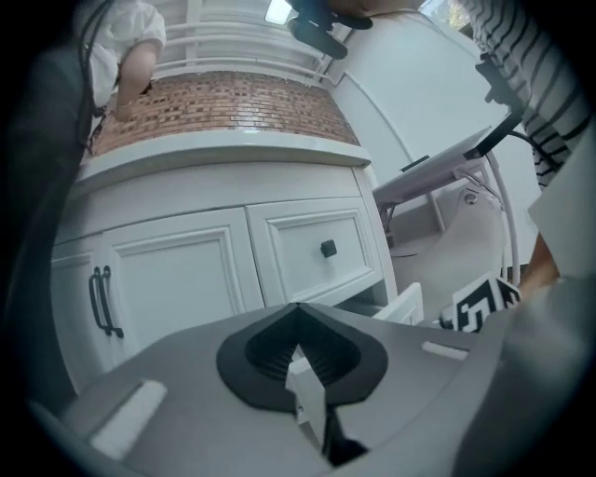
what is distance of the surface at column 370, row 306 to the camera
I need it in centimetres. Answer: About 31.4 centimetres.
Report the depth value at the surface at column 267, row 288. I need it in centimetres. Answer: That's 21.0 centimetres.
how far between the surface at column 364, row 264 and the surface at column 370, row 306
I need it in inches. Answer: The distance is about 4.7 inches.
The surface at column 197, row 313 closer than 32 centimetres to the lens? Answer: Yes
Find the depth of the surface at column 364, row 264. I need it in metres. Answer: 0.300 metres.
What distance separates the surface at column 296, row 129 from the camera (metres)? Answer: About 0.931 metres from the camera.
